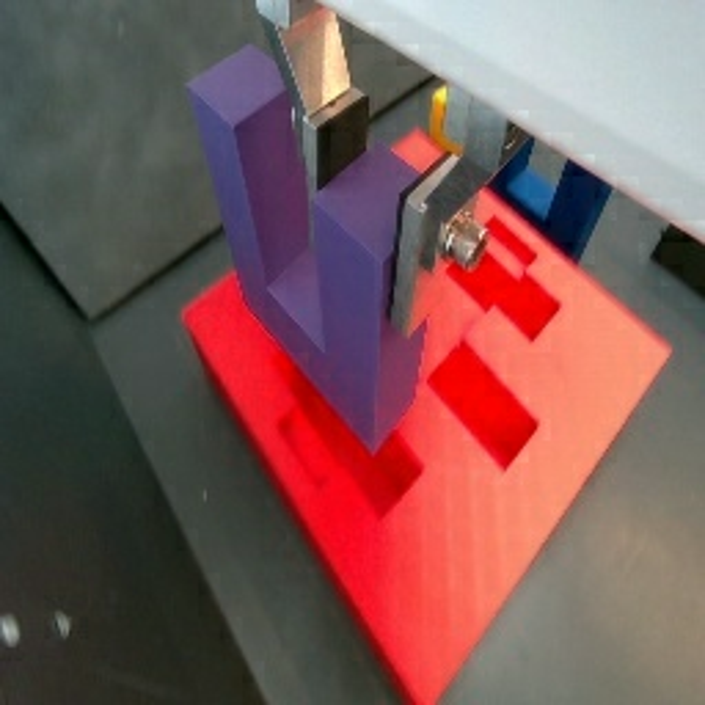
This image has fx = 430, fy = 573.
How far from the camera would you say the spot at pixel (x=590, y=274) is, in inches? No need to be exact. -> approximately 15 inches
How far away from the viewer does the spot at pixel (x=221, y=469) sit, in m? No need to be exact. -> approximately 0.30 meters
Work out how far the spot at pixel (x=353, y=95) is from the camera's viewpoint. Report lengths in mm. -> approximately 131 millimeters
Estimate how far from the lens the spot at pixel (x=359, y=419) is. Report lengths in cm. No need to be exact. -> approximately 19 centimeters
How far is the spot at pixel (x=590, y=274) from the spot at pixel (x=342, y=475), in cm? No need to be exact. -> approximately 27 centimeters
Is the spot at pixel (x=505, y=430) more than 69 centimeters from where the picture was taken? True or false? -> false
